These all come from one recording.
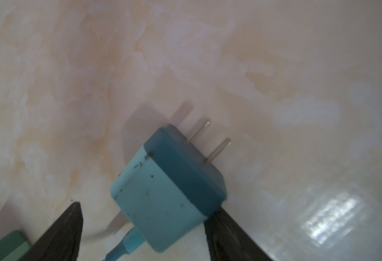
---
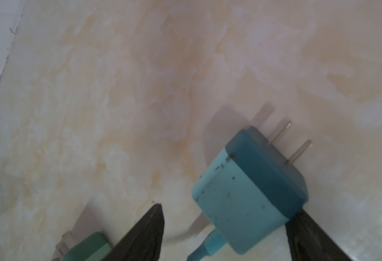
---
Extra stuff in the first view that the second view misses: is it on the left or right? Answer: right
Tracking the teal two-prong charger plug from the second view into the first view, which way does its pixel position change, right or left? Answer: left
